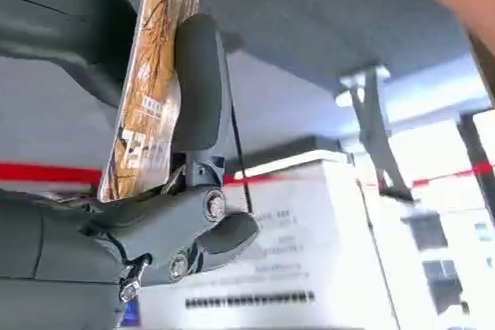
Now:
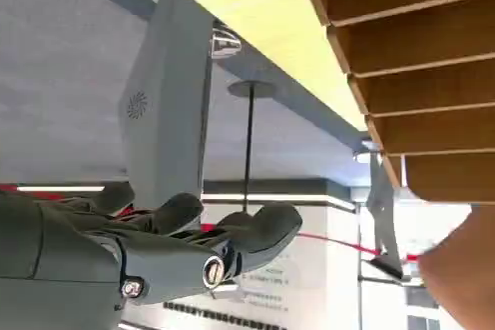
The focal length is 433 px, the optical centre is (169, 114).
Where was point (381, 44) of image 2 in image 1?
out of view
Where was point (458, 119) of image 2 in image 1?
out of view
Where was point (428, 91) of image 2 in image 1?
out of view
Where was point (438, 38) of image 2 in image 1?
out of view
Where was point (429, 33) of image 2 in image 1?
out of view
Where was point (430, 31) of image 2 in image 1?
out of view
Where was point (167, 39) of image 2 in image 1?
out of view
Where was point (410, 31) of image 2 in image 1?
out of view
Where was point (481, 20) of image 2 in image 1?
out of view
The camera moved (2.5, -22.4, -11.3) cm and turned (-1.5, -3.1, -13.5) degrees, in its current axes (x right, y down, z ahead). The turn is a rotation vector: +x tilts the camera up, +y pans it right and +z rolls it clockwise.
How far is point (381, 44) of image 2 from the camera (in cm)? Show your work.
Match in image 1: out of view, so can't triangulate
Depth ≈ 16.9 cm
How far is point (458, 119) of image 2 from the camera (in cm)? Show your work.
Match in image 1: out of view, so can't triangulate
Depth ≈ 18.4 cm
